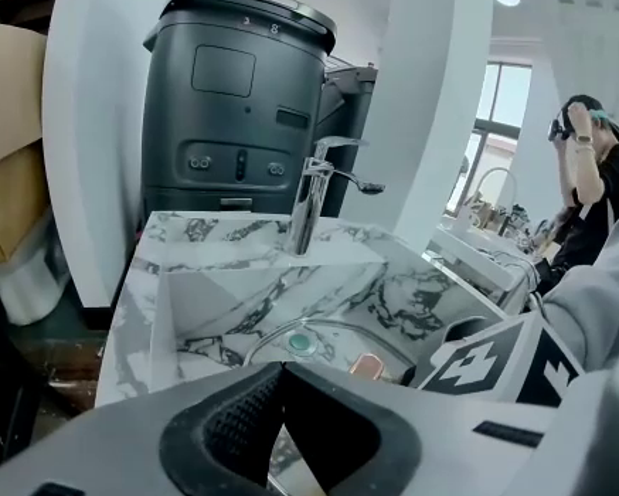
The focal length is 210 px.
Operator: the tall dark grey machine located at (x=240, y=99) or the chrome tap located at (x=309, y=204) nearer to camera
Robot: The chrome tap.
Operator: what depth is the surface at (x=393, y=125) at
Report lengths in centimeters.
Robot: 56.2 cm.
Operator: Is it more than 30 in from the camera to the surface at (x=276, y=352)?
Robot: No.
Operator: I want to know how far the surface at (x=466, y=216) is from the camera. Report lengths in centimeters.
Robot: 103.0 cm.
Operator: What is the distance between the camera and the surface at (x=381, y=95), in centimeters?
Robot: 58.5 cm.
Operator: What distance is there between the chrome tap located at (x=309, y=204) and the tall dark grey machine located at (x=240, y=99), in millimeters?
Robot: 434 mm.
